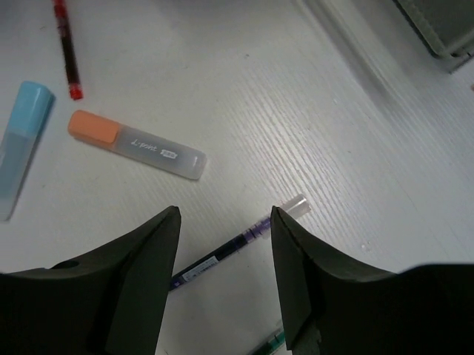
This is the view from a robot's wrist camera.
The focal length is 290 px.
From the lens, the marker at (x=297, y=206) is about 0.23 meters away.
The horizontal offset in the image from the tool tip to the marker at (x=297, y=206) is 0.05 meters to the right.
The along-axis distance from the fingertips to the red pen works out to 0.17 meters.
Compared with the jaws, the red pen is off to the left.
